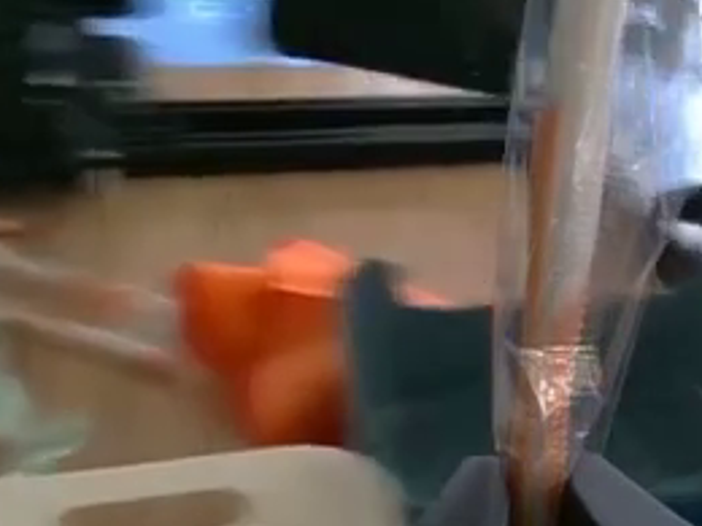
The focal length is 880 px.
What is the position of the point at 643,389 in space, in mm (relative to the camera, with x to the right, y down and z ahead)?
(139, 60, 401)

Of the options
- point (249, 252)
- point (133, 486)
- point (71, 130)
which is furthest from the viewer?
point (71, 130)

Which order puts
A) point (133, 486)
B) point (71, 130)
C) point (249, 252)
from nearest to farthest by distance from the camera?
point (133, 486) < point (249, 252) < point (71, 130)

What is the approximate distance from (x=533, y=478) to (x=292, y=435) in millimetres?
267

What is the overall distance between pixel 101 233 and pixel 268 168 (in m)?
0.119

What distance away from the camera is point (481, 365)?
0.395 meters

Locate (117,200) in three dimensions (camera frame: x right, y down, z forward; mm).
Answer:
(-138, -36, 556)

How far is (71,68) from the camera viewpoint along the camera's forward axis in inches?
23.51

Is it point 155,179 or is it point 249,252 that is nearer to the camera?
point 249,252

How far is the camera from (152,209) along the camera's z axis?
1.808ft

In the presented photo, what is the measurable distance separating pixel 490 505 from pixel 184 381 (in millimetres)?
343

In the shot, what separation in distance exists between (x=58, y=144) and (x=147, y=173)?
0.053 meters

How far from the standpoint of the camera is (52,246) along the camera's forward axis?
51.3 cm

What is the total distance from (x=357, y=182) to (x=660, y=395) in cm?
25.7

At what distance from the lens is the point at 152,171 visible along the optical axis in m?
0.581

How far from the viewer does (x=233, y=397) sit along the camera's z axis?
0.399 m

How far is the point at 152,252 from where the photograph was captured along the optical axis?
1.677ft

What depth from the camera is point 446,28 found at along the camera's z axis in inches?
7.12

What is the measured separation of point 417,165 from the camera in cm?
60.1

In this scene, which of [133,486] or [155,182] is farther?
[155,182]

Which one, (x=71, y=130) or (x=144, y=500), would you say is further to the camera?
(x=71, y=130)

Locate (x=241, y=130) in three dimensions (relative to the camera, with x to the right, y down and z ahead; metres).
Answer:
(-0.070, -0.087, 0.610)

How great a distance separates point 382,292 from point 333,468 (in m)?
0.112
